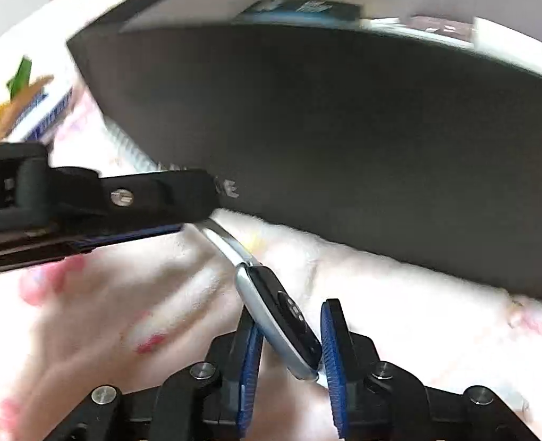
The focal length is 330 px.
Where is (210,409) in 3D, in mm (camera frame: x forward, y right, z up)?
(72, -16, -48)

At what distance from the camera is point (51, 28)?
20.15 inches

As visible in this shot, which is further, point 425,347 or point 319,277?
point 319,277

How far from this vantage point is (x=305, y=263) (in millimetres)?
151

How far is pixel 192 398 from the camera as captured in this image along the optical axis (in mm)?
71

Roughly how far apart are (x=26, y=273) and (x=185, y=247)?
0.129 meters

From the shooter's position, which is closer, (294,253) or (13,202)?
(13,202)

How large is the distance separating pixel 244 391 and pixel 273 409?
0.171ft

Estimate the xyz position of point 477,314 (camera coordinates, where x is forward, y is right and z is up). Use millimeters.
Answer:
(124, 94, -43)

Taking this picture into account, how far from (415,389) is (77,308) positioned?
0.177 metres

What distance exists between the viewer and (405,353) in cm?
12.4

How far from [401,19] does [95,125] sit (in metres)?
0.287

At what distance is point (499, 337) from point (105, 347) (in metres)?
0.195

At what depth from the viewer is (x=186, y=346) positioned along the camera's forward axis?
14.4 centimetres

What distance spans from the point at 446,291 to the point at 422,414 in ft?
0.278

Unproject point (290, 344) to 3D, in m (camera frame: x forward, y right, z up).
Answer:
(0.106, 0.006, -0.042)

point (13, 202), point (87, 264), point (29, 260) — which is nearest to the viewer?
point (13, 202)

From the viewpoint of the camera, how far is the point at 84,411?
65 mm

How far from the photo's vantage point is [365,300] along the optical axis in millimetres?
140

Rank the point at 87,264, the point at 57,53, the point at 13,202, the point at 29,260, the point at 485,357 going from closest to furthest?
the point at 13,202 → the point at 29,260 → the point at 485,357 → the point at 87,264 → the point at 57,53

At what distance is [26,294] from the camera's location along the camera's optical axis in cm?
17.3

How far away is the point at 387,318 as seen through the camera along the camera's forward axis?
0.134 m
